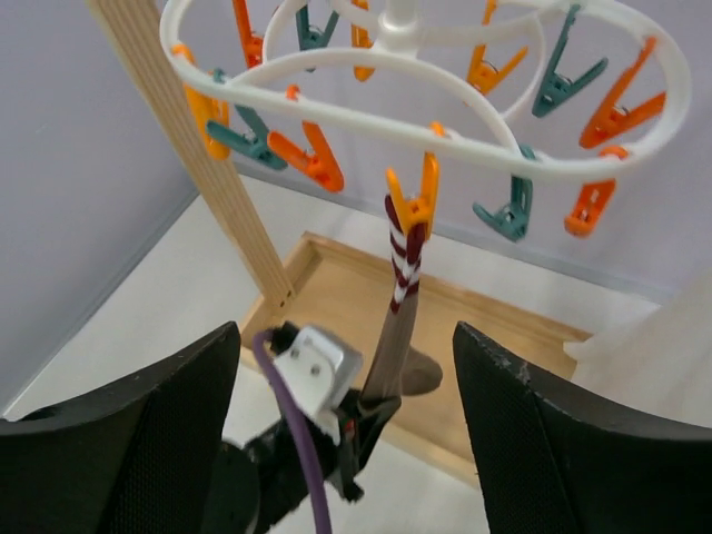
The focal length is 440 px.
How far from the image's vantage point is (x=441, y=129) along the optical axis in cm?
21.9

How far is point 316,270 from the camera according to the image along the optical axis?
0.750 meters

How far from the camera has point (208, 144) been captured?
29.5 centimetres

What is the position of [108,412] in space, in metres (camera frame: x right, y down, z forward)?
(-0.044, 0.025, 0.076)

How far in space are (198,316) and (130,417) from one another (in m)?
0.700

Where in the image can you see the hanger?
(333, 111)

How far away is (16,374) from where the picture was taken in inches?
29.95

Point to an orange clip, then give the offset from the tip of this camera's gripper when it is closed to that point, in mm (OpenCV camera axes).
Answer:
[414, 203], offset (38, -59, 104)

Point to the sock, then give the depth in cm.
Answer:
[392, 334], 32.1 cm

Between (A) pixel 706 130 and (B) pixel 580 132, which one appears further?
(B) pixel 580 132

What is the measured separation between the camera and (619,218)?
597mm

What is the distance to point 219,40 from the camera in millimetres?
691

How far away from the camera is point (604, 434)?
63mm

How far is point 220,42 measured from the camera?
69.4cm

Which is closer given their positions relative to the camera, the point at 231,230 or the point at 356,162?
the point at 231,230

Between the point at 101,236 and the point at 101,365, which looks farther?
the point at 101,236

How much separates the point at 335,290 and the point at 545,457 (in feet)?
2.122

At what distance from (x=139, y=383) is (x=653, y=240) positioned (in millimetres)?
683

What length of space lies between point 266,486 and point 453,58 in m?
0.498

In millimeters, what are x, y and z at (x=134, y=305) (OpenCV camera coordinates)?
(-394, 62, 769)
